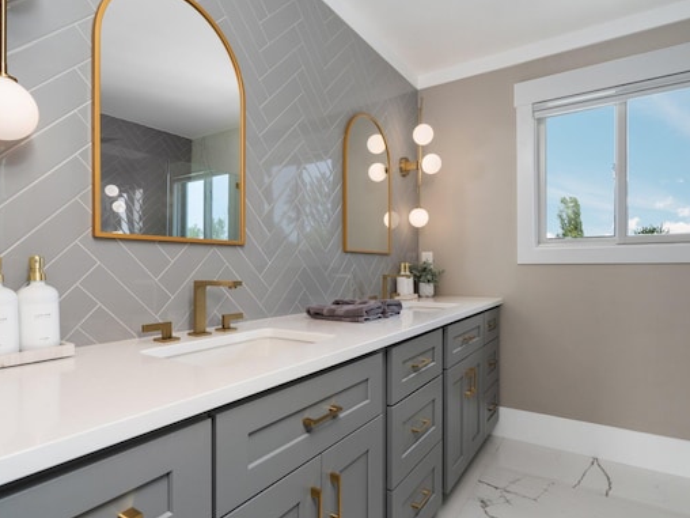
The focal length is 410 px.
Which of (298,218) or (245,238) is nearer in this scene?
(245,238)

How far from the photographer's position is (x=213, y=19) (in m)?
1.44

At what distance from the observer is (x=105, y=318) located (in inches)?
43.7

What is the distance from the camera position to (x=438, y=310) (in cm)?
196

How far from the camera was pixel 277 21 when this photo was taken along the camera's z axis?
1.72m

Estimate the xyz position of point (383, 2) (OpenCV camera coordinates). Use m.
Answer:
(0.20, -1.34, 2.17)

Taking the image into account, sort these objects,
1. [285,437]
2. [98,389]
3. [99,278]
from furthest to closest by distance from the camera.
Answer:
[99,278] → [285,437] → [98,389]

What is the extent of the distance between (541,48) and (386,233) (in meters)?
1.49

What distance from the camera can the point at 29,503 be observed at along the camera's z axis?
1.54ft

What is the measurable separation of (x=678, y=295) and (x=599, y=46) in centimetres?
147

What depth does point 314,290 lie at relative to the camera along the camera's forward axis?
6.24 ft

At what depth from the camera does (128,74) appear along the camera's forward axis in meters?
1.19

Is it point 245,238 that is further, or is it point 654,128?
point 654,128

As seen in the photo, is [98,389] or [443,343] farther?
[443,343]

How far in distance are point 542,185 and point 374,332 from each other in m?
1.91

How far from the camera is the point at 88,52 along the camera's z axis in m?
1.10

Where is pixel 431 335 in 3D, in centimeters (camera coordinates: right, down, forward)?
(33, 29, 156)

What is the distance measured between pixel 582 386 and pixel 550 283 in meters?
0.62

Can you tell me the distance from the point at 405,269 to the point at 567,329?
3.35ft

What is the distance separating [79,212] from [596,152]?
268cm

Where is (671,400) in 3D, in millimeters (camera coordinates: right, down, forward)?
(1733, 751, 2173)

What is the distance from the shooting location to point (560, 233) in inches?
102

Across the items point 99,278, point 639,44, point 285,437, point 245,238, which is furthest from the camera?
point 639,44
